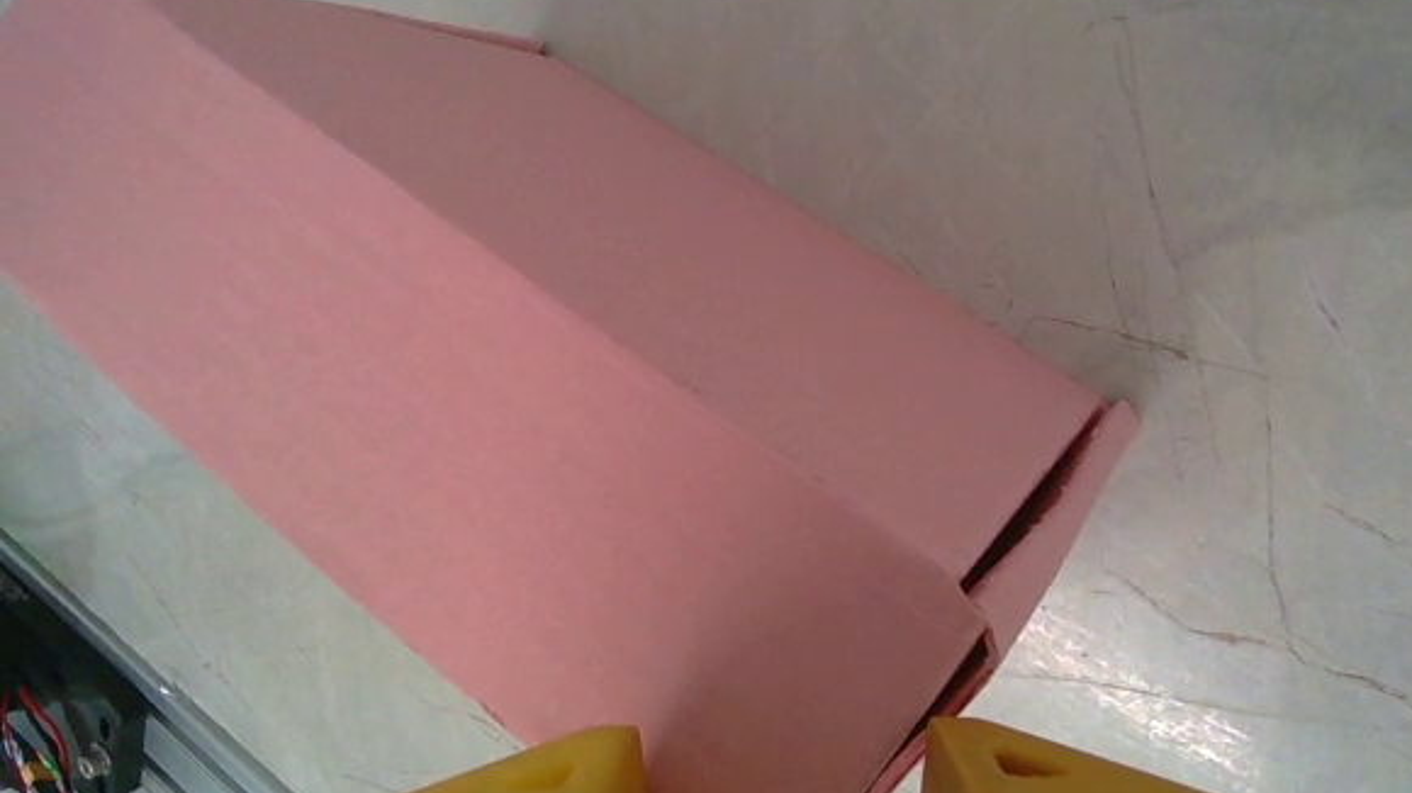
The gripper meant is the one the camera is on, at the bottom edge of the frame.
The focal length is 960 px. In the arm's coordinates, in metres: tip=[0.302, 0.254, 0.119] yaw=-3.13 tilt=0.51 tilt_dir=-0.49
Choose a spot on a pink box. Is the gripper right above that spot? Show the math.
Pink box: at (721, 490)
Spot straight below the gripper: (783, 774)
Error right in the picture ≈ -0.008 m
Error up in the picture ≈ 0.027 m
Picture right, in the arm's axes = (cos(yaw), sin(yaw)) = (cos(-3.13), sin(-3.13)) = (-1.000, -0.012)
Picture up, in the arm's axes = (-sin(yaw), cos(yaw)) = (0.012, -1.000)
Move = error right × picture right + error up × picture up = -0.008 × (-1.000, -0.012) + 0.027 × (0.012, -1.000) = (0.008, -0.027) m
New position = tip + move = (0.302, 0.254) + (0.008, -0.027) = (0.310, 0.227) m
Distance to move = √(0.008² + (-0.027)²) = 0.028 m
Lined up (within 0.02 m)? 0.028 ≥ 0.02, so no
